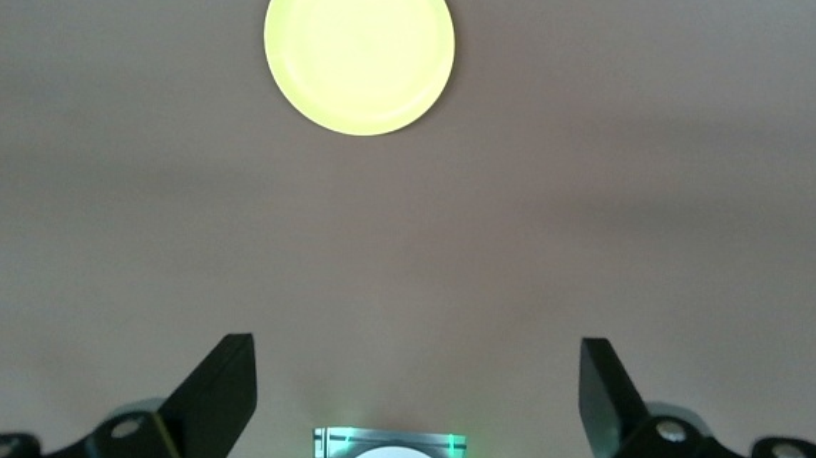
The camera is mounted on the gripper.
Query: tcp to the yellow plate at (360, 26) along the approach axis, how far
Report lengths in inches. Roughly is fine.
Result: 16
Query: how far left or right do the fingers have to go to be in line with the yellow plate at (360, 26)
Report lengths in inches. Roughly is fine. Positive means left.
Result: 3
